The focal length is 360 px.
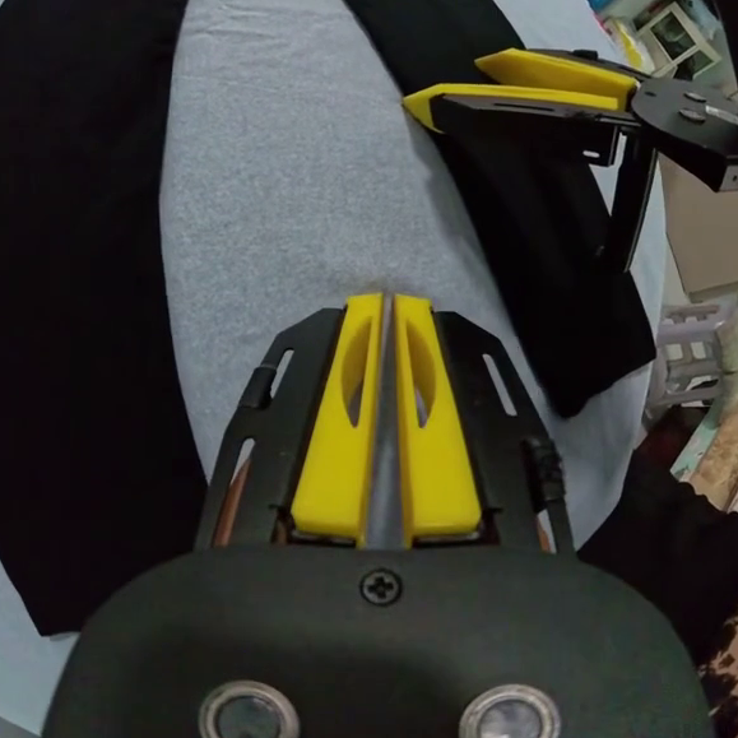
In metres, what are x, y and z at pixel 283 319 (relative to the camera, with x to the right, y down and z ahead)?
(-0.042, -0.023, 0.171)

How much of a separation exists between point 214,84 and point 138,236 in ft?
0.344

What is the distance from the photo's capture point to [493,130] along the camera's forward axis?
147 mm

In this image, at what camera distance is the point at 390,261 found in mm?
187

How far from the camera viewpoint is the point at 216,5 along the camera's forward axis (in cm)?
15.2

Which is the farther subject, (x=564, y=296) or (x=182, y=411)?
(x=564, y=296)

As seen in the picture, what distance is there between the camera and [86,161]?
0.436ft

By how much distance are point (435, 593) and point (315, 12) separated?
320 mm

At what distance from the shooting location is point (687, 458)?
3.480ft

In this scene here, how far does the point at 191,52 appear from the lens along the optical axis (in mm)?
151

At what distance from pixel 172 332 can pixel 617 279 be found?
1.004ft

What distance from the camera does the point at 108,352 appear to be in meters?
0.144

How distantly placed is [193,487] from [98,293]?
10.2 cm

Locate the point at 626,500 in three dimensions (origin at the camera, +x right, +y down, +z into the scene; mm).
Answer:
(226, 127, 265)

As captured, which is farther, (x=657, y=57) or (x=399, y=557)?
(x=657, y=57)

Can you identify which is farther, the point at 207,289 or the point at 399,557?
the point at 207,289

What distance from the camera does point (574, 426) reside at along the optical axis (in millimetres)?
227

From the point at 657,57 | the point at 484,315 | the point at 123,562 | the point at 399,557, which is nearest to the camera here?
the point at 399,557

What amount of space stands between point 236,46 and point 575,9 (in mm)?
499

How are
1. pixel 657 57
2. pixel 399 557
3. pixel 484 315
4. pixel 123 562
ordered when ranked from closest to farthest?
pixel 399 557, pixel 123 562, pixel 484 315, pixel 657 57

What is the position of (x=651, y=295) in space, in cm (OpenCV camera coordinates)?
(25.9, -5.8, 26.2)

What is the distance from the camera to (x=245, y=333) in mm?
166

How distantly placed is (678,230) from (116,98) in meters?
2.650
